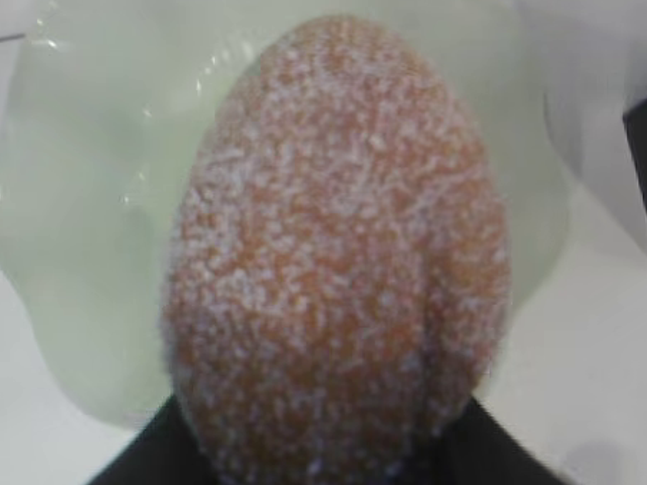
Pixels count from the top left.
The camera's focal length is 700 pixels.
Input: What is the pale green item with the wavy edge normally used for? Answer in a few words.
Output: Holding or serving food
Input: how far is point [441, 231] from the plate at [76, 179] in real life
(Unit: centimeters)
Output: 22.7 cm.
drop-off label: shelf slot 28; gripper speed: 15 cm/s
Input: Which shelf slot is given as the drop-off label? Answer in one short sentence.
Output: The drop-off label is shelf slot 28.
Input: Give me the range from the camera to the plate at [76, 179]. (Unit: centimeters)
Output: 28.0 cm.
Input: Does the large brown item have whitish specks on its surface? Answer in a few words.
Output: Yes, it does.
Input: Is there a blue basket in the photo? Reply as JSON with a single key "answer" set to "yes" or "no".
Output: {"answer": "no"}
